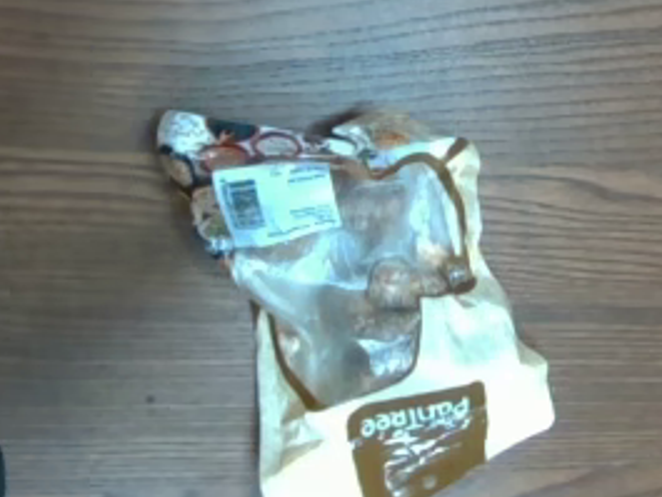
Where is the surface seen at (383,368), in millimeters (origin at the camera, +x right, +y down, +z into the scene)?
(25, 55, 381)

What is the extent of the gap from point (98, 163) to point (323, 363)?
0.137 metres

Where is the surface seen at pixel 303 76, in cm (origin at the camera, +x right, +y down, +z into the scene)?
(-1.2, -8.2, 38.4)

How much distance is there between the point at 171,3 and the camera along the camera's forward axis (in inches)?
14.57

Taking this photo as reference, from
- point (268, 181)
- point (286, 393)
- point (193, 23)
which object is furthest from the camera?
point (286, 393)

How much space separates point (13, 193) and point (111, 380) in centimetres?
9.7

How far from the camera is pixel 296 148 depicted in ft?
1.191

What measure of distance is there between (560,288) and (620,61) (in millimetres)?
124

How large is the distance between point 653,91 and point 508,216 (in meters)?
0.104

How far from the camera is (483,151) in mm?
404

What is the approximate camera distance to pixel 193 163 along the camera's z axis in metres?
0.364

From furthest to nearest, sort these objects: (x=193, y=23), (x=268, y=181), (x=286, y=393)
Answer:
1. (x=286, y=393)
2. (x=193, y=23)
3. (x=268, y=181)

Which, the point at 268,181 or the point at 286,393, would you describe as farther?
the point at 286,393

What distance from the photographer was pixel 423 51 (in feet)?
1.281

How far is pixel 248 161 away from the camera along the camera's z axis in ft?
1.156

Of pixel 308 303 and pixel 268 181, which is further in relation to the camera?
pixel 308 303

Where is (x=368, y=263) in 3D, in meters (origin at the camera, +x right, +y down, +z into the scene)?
(0.018, 0.006, 0.379)

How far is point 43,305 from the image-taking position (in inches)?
15.26

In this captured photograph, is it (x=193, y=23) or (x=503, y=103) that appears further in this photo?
(x=503, y=103)

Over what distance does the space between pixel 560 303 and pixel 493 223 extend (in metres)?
0.059

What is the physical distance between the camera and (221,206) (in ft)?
1.169

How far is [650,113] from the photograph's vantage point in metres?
0.413

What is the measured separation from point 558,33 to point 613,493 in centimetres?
25.4
